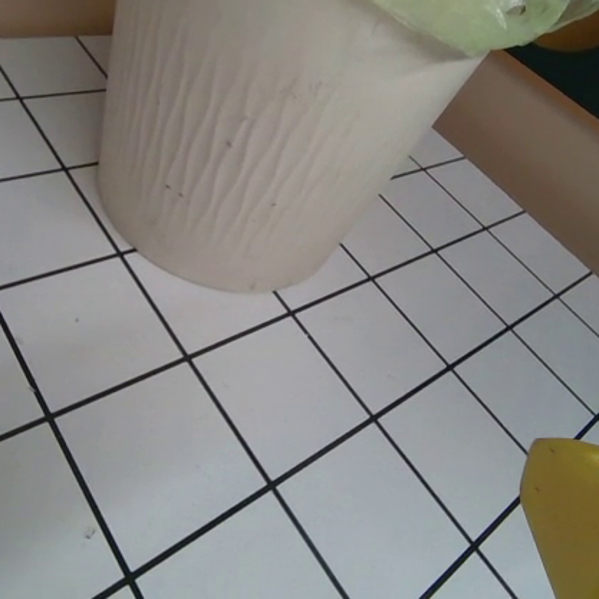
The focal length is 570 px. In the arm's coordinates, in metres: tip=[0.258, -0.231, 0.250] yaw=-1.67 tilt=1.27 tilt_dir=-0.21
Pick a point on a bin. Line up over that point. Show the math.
Bin: at (253, 125)
Going straight down, the gripper lands: below the picture
Offset right in the picture ≈ 0.034 m
Offset up in the picture ≈ 0.237 m
Picture right, in the arm's axes = (cos(yaw), sin(yaw)) = (cos(-1.67), sin(-1.67)) = (-0.099, -0.995)
Picture up, in the arm's axes = (-sin(yaw), cos(yaw)) = (0.995, -0.099)
Move = offset right · picture right + offset up · picture up = 0.034 · (-0.099, -0.995) + 0.237 · (0.995, -0.099) = (0.232, -0.057) m
Goal = tip + move = (0.258, -0.231) + (0.232, -0.057) = (0.490, -0.288) m
Length of the move = √(0.232² + (-0.057)²) = 0.239 m
Lined up before the move (within 0.02 m)? 0.239 ≥ 0.02, so no
